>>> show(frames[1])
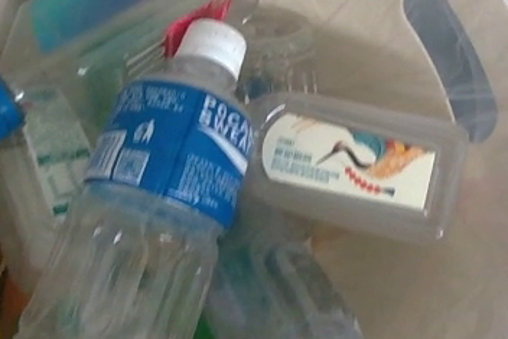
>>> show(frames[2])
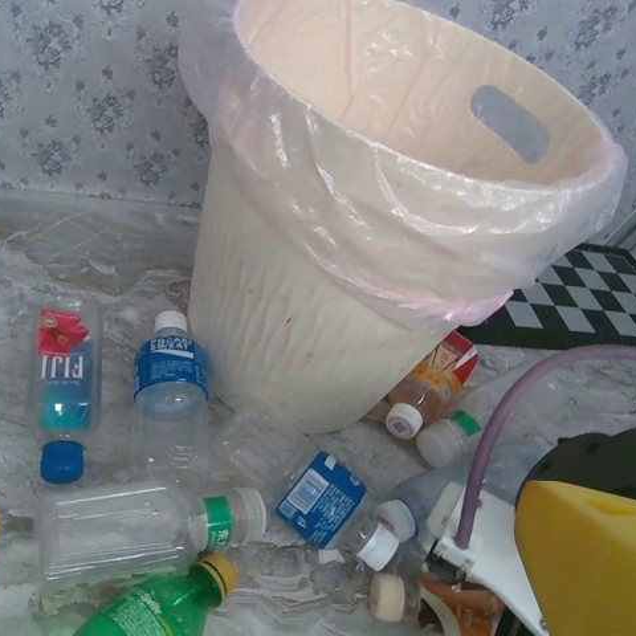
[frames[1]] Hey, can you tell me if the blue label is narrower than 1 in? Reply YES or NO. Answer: NO
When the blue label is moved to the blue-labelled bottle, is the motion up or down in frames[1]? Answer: Down
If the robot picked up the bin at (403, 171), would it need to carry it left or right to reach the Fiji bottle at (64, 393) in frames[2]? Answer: Left
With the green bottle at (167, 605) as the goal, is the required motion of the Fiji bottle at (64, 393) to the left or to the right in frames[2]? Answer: Right
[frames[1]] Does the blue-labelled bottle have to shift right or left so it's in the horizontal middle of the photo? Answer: Right
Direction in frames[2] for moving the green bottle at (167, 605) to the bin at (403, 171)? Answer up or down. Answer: Up
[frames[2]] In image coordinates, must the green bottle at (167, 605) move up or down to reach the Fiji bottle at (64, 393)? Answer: Up
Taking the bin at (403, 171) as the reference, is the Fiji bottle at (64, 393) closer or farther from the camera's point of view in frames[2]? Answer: Farther
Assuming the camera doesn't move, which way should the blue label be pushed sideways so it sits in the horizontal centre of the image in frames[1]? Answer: Right
